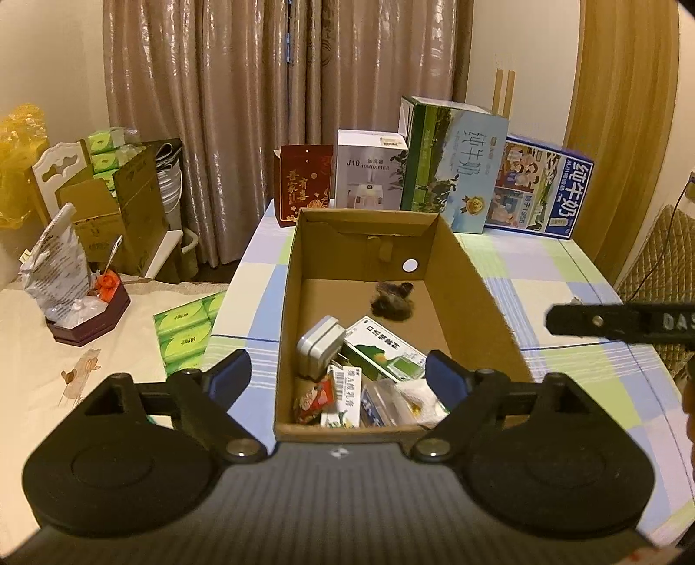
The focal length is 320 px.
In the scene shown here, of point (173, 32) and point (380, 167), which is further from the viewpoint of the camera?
point (173, 32)

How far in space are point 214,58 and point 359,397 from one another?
154.0cm

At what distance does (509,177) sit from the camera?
2.111 feet

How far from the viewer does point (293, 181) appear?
2.034ft

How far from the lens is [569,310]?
0.584 ft

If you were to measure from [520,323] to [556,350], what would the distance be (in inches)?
3.14

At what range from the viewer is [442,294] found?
0.459m

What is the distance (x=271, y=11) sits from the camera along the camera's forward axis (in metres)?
1.075

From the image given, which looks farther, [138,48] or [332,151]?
[138,48]

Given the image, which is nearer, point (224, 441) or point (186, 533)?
point (186, 533)

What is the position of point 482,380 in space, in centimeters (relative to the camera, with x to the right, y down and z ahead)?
(4.5, 3.3, 9.2)

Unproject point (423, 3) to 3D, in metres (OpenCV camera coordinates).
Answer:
(0.390, -1.265, 1.074)

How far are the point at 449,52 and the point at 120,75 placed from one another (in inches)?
66.63

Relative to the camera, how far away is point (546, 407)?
0.066 m

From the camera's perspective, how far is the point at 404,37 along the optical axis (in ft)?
3.842

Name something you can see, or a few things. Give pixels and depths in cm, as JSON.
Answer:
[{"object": "smaller white-and-green carton", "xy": [345, 394], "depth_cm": 33.4}, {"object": "tall green milk carton case", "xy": [452, 166], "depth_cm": 59.6}, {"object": "open cardboard box", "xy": [473, 300], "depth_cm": 35.9}, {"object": "red snack packet", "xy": [311, 399], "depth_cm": 32.3}, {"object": "blue milk case", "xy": [537, 191], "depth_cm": 65.1}, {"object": "green-and-white medicine box", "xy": [383, 347], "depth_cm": 38.8}]

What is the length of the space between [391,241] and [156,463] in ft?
1.540

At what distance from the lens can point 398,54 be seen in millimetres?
1209
